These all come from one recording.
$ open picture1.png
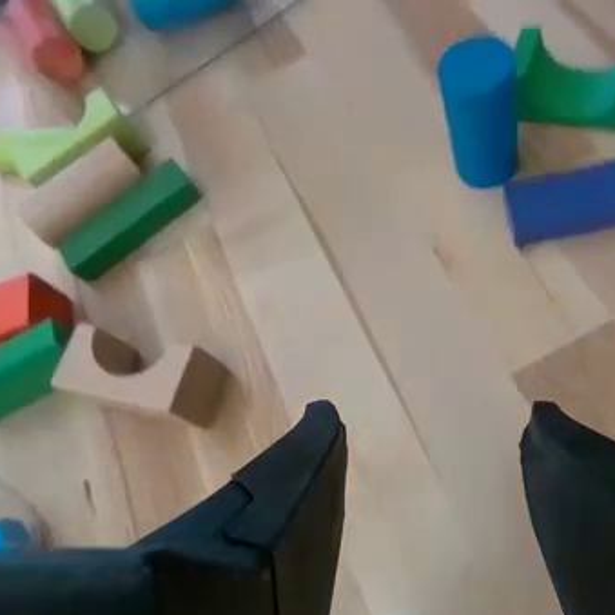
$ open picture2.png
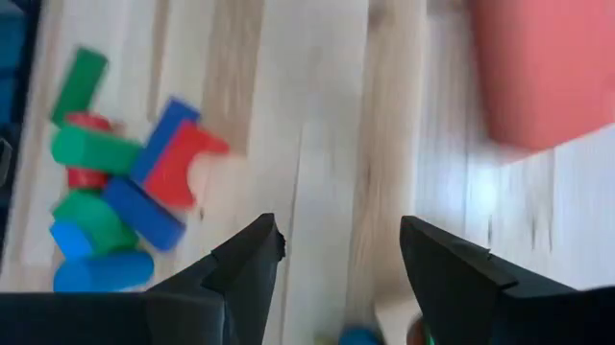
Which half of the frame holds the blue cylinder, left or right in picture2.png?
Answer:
left
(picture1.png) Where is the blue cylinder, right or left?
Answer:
right
